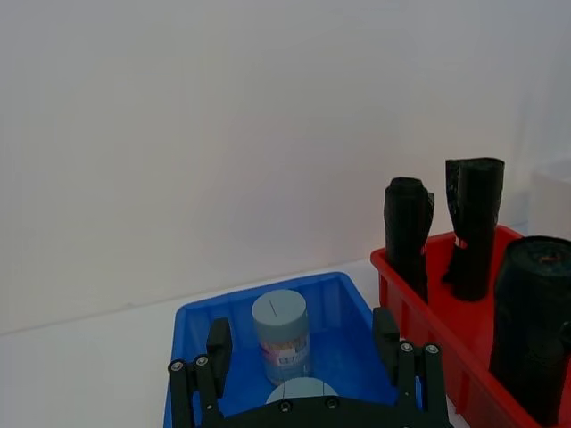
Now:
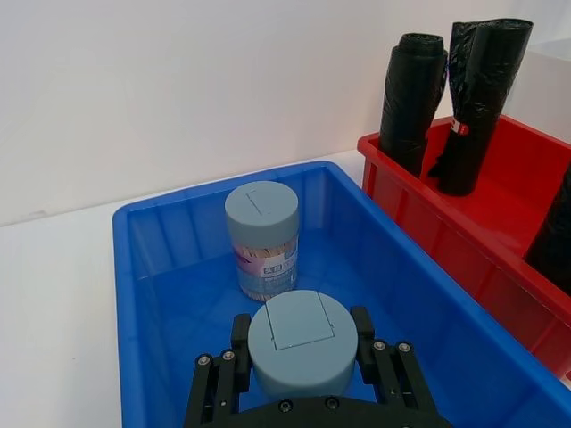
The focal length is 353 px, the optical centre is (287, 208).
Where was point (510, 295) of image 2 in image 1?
[482, 398]
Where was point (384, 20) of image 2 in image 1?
[395, 155]
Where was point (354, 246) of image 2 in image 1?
[360, 345]
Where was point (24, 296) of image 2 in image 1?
[110, 369]
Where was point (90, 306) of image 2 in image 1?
[154, 381]
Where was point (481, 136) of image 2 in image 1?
[480, 250]
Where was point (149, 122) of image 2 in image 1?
[211, 237]
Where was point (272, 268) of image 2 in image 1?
[286, 359]
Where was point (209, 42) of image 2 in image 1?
[255, 181]
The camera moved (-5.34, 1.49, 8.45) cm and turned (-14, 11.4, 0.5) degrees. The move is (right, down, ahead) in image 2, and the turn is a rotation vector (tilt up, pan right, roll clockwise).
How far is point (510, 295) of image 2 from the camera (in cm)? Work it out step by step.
Match in image 1: (482, 398)
Lens distortion: small
Corrected for the turn = (482, 398) rotated by (14, -11.4, -0.5) degrees = (387, 287)
Parallax in x = 387 - 510 = -123 px
Pixels from centre = 387 - 287 = 100 px
Depth = (focal length * move right - pixels from centre * move ahead) / parallax = (353 * (-5.34) - 100 * 8.45) / (-123) = (-1885.02 - 845) / (-123) = -2730.02 / (-123) = 22.2 cm
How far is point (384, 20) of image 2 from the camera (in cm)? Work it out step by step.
Match in image 1: (395, 155)
Lens distortion: small
Corrected for the turn = (395, 155) rotated by (14, -11.4, -0.5) degrees = (325, 65)
Parallax in x = 325 - 384 = -59 px
Pixels from centre = 325 - 287 = 38 px
Depth = (focal length * move right - pixels from centre * move ahead) / parallax = (353 * (-5.34) - 38 * 8.45) / (-59) = (-1885.02 - 321.1) / (-59) = -2206.12 / (-59) = 37.4 cm
